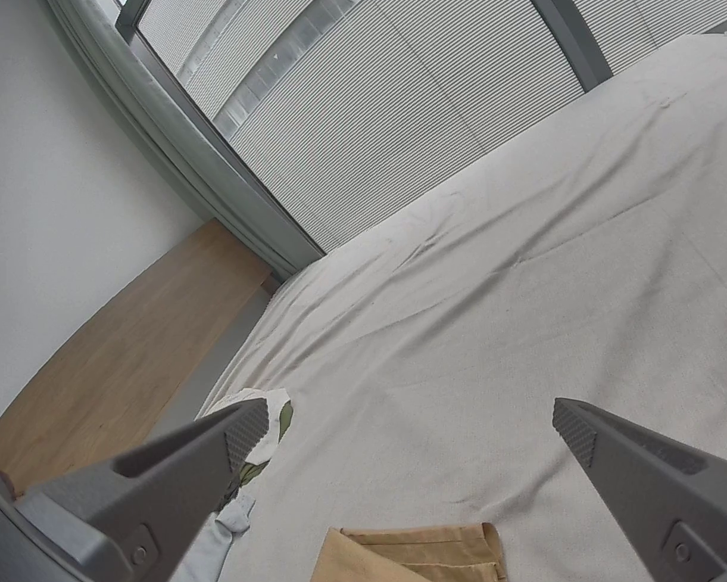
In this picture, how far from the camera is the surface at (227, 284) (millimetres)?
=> Roughly 1331 millimetres from the viewpoint.
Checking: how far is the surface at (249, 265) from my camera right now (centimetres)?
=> 145.0 centimetres or so.
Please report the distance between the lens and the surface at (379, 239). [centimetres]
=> Depth: 98.8 centimetres.
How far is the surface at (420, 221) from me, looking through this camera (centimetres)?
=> Around 84.9 centimetres.
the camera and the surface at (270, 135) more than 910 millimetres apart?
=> yes
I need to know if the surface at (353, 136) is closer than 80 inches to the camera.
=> yes
